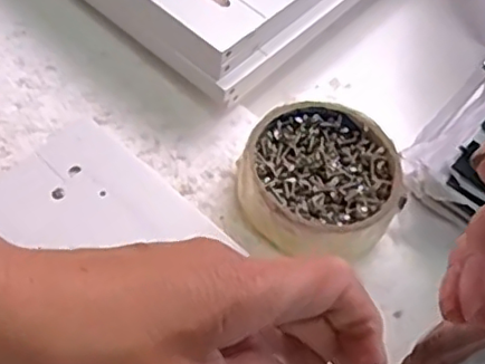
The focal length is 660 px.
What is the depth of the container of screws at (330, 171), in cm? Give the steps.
Edge pixels: (234, 181), (404, 181)
True size ≈ 9.4 cm
Apparent size = 404 − 234 = 170 px
Depth = focal length × true size ÷ apparent size = 660 × 9.4 ÷ 170 = 36.5 cm
